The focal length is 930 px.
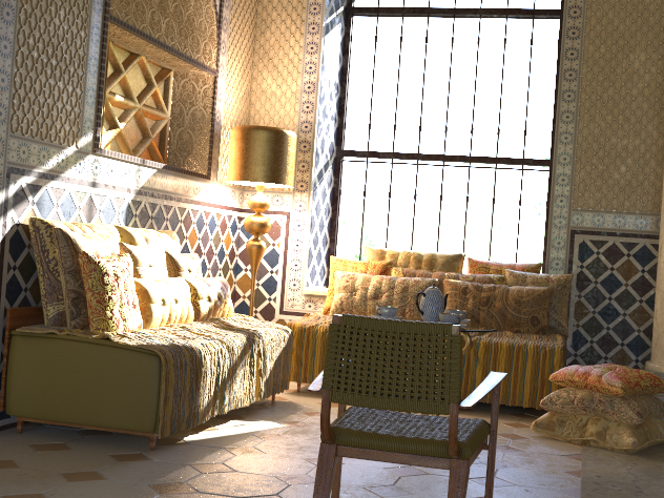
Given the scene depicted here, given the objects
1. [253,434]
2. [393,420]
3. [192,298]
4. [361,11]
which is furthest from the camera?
[361,11]

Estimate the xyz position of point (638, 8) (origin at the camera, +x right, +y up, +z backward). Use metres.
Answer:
(3.39, 2.66, -10.15)

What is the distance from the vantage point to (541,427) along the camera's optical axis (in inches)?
319

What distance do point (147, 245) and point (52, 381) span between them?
200 cm

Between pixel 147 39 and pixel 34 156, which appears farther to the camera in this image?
pixel 147 39

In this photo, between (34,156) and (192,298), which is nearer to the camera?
(34,156)

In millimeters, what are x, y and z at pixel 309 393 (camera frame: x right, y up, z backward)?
(-233, -1513, -9764)

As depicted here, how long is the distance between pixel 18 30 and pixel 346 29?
5.87 m

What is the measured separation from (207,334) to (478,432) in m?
3.46

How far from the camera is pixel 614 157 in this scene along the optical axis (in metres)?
10.2

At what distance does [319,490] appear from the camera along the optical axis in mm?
4436

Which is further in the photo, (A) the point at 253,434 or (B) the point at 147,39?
(B) the point at 147,39

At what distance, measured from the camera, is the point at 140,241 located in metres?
8.35

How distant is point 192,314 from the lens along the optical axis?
8.19m

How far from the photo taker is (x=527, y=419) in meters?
9.02

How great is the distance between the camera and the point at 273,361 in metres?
8.71

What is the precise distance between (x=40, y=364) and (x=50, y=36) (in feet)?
8.19

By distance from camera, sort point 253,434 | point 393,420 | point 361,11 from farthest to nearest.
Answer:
1. point 361,11
2. point 253,434
3. point 393,420

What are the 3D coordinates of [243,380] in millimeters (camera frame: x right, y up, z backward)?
(-750, -1119, -7942)

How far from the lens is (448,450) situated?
4345mm

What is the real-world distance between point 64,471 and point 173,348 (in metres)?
1.20

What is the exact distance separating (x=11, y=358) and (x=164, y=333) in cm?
113

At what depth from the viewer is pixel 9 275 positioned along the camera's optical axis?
696cm
